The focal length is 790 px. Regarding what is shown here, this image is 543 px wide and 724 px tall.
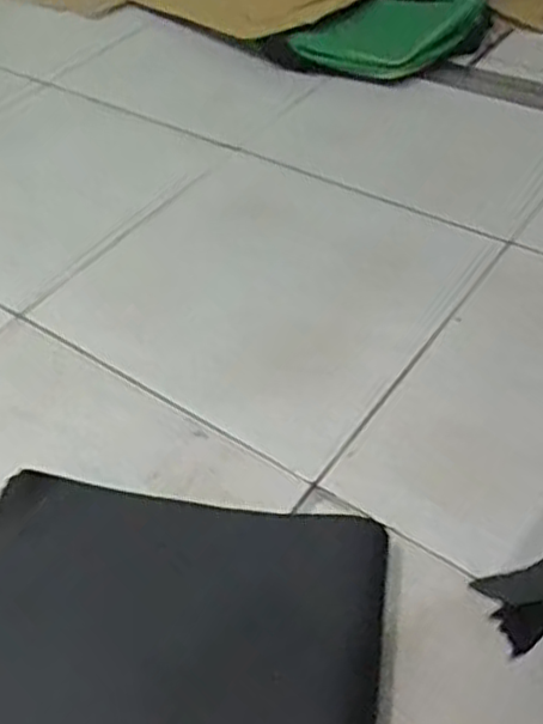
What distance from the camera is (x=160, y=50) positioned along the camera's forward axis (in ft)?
4.270

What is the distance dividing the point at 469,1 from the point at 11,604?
40.95 inches

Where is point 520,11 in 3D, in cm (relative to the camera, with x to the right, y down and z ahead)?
(44.0, -61.9, 137.9)

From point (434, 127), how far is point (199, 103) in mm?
388

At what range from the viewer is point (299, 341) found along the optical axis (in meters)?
0.798

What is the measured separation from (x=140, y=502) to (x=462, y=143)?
2.608 ft

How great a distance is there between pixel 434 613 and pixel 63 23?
3.903 ft

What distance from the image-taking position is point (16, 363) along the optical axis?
80.1 centimetres

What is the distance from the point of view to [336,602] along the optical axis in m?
0.603

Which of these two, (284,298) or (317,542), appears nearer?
(317,542)

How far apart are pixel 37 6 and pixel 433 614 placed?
4.186 ft

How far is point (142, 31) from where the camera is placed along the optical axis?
51.53 inches

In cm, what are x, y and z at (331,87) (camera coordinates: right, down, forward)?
(9.4, -42.7, 121.2)

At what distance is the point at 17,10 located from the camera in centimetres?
145.5

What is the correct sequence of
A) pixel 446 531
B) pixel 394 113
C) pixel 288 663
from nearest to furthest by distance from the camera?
pixel 288 663
pixel 446 531
pixel 394 113

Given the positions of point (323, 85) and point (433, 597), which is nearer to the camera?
point (433, 597)

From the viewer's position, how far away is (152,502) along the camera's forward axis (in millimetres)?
646

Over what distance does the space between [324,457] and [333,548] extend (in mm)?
141

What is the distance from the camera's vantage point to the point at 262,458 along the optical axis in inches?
28.24

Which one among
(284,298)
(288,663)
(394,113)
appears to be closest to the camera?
(288,663)

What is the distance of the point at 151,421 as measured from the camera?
0.745m

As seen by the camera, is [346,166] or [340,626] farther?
[346,166]

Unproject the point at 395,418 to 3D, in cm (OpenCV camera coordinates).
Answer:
(11.0, 5.0, 71.2)
